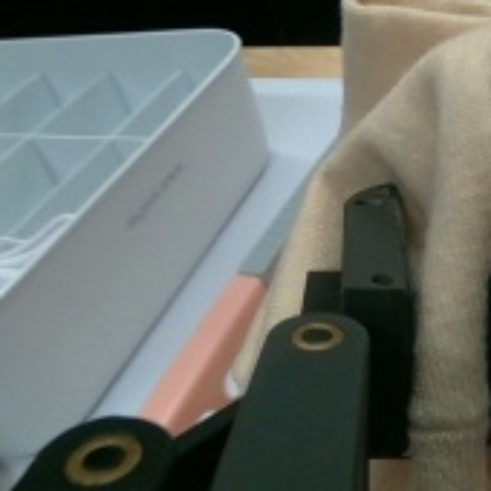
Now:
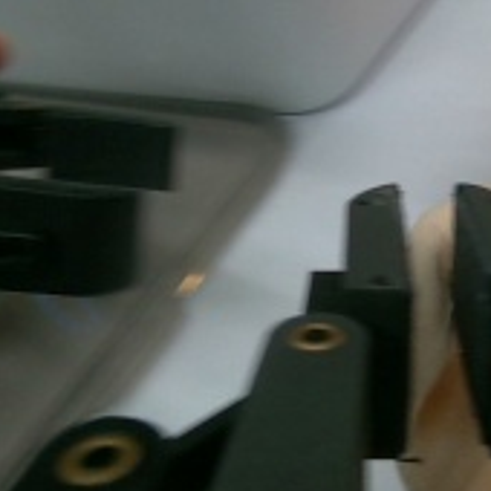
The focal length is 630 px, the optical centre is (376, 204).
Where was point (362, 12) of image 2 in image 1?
[80, 356]
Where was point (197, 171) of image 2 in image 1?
out of view
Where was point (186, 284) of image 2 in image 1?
out of view
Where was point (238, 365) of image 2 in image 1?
out of view
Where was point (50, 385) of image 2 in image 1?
out of view
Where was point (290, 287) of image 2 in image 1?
out of view
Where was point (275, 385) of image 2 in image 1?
on the gripper
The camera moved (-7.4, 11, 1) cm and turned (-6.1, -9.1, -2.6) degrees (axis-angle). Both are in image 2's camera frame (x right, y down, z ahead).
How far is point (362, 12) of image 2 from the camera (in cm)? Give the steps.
Match in image 1: (80, 356)
Lens distortion: small
Without the rotation = (80, 356) rotated by (6.1, 9.1, 2.6) degrees = (194, 269)
Parallax in y = 269 - 12 = 257 px
Pixels from centre = 269 - 204 = 65 px
Depth = (focal length · move down - pixels from centre · move ahead) / parallax = (630 · 11 - 65 · 1) / 257 = (6930 - 65) / 257 = 6865 / 257 = 26.7 cm
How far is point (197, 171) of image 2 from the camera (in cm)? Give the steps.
Match in image 1: out of view, so can't triangulate
Estimated depth ≈ 26.1 cm
